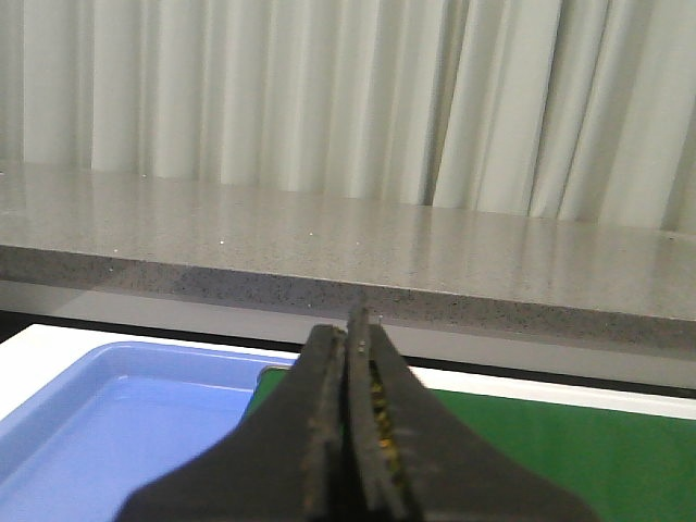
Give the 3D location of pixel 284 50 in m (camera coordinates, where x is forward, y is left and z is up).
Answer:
(1.175, 0.142, 0.409)

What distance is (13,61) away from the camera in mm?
1175

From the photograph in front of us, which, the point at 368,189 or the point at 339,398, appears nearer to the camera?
the point at 339,398

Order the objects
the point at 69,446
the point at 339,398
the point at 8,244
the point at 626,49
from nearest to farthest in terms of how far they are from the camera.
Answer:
the point at 339,398
the point at 69,446
the point at 8,244
the point at 626,49

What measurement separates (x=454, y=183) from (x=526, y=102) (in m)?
0.230

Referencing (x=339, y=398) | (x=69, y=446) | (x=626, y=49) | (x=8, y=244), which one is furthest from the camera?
(x=626, y=49)

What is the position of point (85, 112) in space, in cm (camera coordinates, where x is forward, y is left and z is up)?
(122.8, 60.2, 28.4)

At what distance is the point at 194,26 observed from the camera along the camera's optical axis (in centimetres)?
117.6

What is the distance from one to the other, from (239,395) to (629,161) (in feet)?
3.462

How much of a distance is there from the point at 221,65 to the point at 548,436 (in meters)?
1.030

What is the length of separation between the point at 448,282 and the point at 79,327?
17.85 inches

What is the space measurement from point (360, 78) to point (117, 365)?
0.834 meters

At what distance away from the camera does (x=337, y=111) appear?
1212 mm

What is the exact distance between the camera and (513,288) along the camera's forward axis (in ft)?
2.160

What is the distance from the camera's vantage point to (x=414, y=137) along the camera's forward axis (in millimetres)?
1200

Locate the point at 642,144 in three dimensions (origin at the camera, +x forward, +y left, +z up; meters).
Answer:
(1.193, -0.650, 0.206)

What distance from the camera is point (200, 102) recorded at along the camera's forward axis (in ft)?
4.030

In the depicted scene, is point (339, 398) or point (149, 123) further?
point (149, 123)

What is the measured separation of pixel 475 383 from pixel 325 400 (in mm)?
552

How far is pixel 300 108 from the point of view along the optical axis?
3.861 ft

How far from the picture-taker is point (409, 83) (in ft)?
3.882

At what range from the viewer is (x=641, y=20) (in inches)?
44.52

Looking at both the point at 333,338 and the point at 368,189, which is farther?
the point at 368,189
